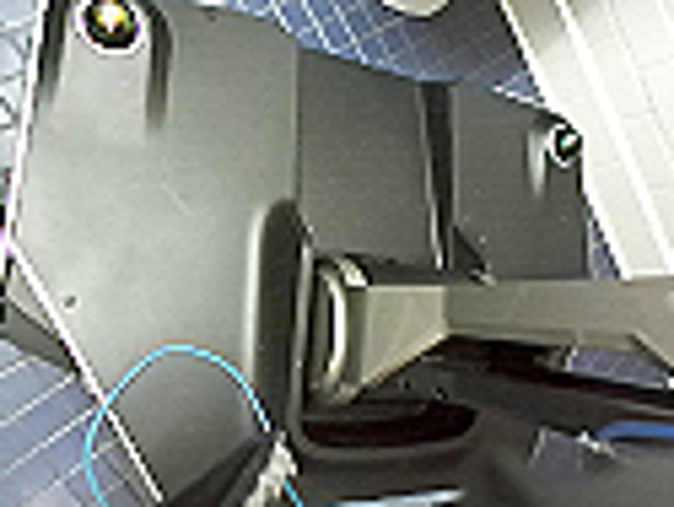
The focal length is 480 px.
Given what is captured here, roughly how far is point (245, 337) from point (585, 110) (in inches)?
32.78

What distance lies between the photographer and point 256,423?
407mm

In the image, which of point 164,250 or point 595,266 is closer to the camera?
point 164,250

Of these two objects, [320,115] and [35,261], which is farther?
[320,115]

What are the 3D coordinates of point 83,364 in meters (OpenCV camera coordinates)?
(-0.191, 0.084, 0.360)

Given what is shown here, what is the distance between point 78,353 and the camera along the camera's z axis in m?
0.360

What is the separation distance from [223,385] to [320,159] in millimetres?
256

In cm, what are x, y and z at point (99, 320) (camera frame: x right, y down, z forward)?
(-18.4, 5.2, 37.0)

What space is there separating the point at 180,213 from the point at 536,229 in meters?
0.424

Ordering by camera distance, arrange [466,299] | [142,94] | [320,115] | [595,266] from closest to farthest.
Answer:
[466,299]
[142,94]
[320,115]
[595,266]

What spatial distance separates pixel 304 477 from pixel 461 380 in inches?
7.93

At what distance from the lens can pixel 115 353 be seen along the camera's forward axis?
370 millimetres

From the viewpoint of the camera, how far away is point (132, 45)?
410 millimetres

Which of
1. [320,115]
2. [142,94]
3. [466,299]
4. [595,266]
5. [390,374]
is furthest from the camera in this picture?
[595,266]

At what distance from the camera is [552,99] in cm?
97.6

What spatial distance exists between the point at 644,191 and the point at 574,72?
0.257m

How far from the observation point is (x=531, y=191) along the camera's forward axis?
1.991 feet

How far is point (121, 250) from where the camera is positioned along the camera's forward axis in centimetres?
38.8

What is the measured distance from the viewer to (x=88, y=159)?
0.390 meters

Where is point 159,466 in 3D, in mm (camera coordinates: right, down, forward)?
(-138, 166, 369)

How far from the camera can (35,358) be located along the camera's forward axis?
619 mm

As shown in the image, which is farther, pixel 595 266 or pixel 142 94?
pixel 595 266

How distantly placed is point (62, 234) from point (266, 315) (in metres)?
0.173
